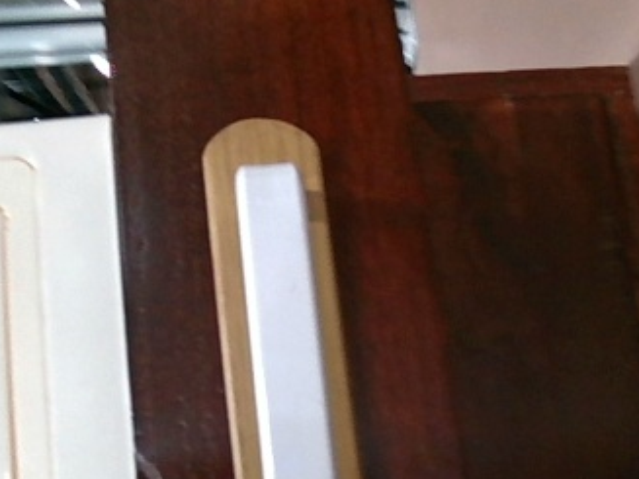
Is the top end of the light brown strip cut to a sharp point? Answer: No, it is rounded.
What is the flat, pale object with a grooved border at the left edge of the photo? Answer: A white panel.
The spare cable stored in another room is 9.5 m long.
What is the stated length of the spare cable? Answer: The spare cable is stated to be 9.5 m long.
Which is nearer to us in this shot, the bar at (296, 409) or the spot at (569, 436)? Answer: I'd say the bar at (296, 409).
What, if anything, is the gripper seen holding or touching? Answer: No gripper is visible in the photo, so nothing can be seen being held or touched.
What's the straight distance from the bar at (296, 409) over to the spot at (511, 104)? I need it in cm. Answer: Roughly 19.7 centimeters in a straight line.
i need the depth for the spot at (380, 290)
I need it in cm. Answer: Its depth is about 17.7 centimeters.
